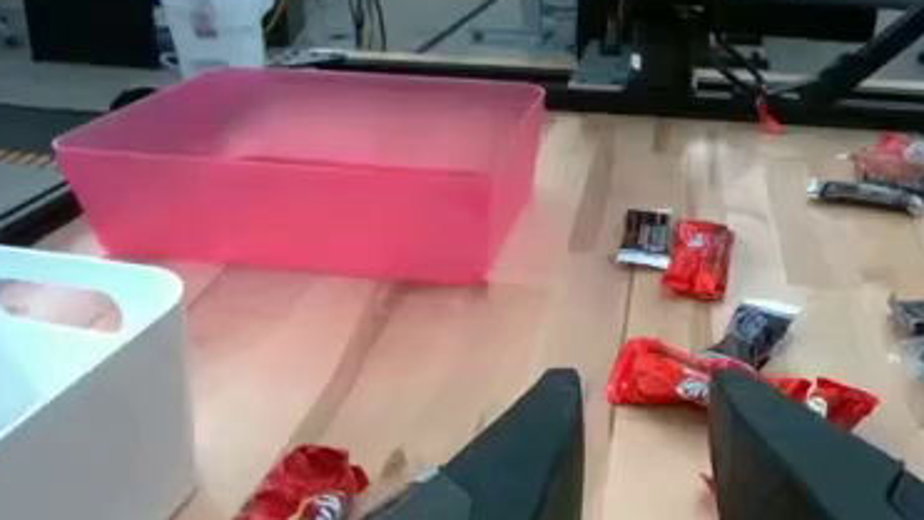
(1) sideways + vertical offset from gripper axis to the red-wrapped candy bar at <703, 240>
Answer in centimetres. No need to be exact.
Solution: To center the red-wrapped candy bar at <703, 240> on the tool axis, the gripper moves 6 centimetres to the right and 10 centimetres down.
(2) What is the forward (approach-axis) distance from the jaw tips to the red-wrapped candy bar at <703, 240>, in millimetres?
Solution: The red-wrapped candy bar at <703, 240> is 356 millimetres ahead.
